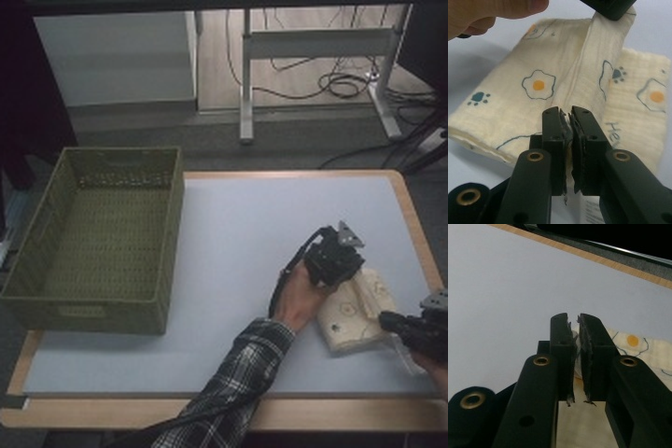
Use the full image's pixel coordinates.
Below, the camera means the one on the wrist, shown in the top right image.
the surface at x=591, y=115 z distance from camera	9.7 cm
measured depth of the surface at x=479, y=165	15.6 cm
more remote of the surface at x=554, y=85 and the surface at x=554, y=164	the surface at x=554, y=85
farther from viewpoint the surface at x=533, y=142 vs the surface at x=662, y=185	the surface at x=533, y=142
the surface at x=470, y=23 depth from viewpoint	14.9 cm
the surface at x=662, y=185 to the surface at x=554, y=85 straight line	12.1 cm
direct distance the surface at x=591, y=115–the surface at x=479, y=165	10.6 cm
